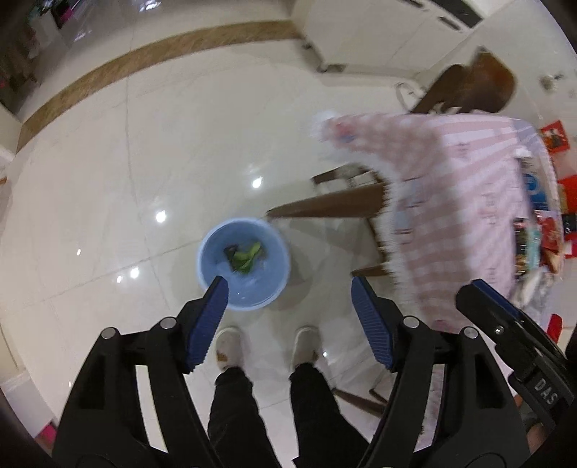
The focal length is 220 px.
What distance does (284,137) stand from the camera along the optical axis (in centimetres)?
92.3

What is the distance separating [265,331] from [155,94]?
1.18 m

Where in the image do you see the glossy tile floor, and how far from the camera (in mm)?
[144,162], 759 mm

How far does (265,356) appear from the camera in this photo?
30.60 inches

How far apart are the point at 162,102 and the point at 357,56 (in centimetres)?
104.3

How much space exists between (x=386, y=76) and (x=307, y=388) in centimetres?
176.0

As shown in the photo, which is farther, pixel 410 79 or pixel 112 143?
pixel 410 79

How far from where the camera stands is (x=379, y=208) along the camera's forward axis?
0.33 meters

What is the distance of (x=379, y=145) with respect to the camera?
260mm

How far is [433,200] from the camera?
0.19 meters

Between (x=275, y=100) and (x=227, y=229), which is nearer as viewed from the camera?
(x=227, y=229)

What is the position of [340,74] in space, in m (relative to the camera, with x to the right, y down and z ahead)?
(0.298, -0.860, 1.074)

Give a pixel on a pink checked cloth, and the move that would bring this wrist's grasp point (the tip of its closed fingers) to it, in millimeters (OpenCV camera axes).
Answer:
[450,202], offset (157, -54, 45)

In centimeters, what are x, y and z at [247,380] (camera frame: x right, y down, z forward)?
(-14.0, 52.6, 58.6)

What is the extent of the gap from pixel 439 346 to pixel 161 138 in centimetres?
102.9

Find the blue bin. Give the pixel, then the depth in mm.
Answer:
[243, 264], 779 mm

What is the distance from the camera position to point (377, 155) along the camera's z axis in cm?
28.2

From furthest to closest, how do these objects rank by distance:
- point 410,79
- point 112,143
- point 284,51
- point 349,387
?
1. point 410,79
2. point 284,51
3. point 349,387
4. point 112,143

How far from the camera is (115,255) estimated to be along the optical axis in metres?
0.68

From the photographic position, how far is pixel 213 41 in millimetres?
916
